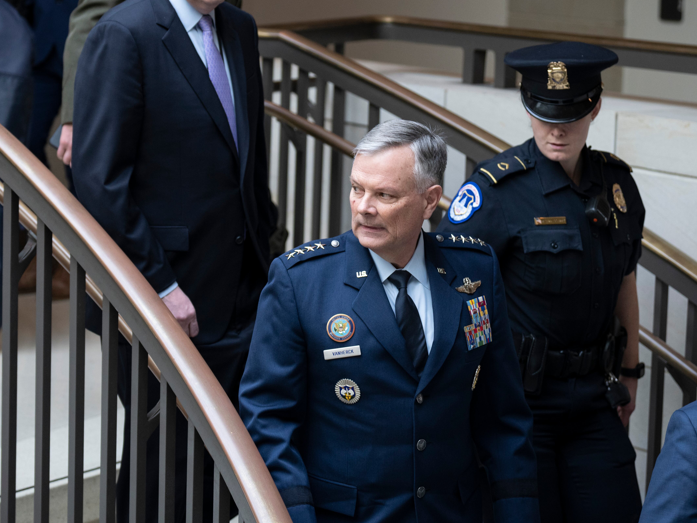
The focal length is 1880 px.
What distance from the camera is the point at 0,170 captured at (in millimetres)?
3668

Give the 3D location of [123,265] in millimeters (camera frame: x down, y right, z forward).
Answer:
(8, -411, 3447)

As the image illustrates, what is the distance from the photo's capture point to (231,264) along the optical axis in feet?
15.2

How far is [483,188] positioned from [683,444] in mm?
1837

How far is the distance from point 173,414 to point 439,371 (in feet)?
1.62

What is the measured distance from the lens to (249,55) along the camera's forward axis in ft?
15.7

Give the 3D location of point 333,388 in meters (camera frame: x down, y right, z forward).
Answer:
(0.23, -0.03, 3.41)

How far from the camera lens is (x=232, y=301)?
468cm

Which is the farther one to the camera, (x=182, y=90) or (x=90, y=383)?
(x=90, y=383)

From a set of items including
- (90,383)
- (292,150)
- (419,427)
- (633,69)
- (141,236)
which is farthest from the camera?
(633,69)

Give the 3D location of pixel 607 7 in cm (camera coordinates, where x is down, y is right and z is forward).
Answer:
(-194, 197, 1436)

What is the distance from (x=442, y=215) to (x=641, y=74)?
8147 mm

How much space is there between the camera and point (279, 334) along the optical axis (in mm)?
3371

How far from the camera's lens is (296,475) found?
3278 millimetres

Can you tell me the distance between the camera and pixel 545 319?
14.8 ft

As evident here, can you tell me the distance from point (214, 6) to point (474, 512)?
1.40 metres

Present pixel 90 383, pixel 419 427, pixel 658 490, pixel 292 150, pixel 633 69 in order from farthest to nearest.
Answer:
pixel 633 69
pixel 292 150
pixel 90 383
pixel 419 427
pixel 658 490

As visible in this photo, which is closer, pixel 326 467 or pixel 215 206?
pixel 326 467

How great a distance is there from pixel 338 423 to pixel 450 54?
11794mm

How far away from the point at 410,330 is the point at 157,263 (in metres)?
0.97

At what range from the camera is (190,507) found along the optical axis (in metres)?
3.36

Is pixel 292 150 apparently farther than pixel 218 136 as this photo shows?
Yes

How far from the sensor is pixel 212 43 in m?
4.53
